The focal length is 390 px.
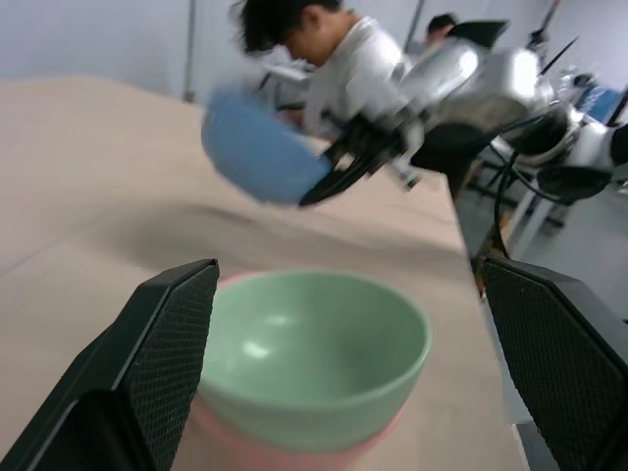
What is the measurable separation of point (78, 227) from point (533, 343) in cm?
38.9

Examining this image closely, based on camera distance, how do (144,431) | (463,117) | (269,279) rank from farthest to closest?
(463,117)
(269,279)
(144,431)

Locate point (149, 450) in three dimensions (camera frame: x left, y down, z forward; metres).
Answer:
(0.027, 0.035, 0.062)

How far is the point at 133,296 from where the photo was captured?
0.072 meters

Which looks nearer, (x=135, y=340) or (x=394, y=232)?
(x=135, y=340)

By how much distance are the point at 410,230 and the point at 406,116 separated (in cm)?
19.9

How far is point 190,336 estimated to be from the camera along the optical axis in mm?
81

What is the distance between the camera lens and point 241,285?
249 millimetres

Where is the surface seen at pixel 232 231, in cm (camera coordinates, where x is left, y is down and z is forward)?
(8.4, -0.6, 39.9)

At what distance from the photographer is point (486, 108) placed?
356mm

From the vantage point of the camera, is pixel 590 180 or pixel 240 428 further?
pixel 590 180

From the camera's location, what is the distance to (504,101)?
1.137 feet

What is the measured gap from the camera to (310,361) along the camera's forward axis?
9.81 inches

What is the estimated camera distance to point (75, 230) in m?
0.356

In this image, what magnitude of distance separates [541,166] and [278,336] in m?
0.348

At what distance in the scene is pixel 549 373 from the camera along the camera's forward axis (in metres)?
0.072

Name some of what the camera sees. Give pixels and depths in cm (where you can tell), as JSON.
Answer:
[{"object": "green bowl", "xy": [315, 354], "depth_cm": 25.2}, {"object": "person", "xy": [338, 60]}, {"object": "blue bowl", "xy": [260, 148]}]

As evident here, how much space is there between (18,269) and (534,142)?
48.5 centimetres
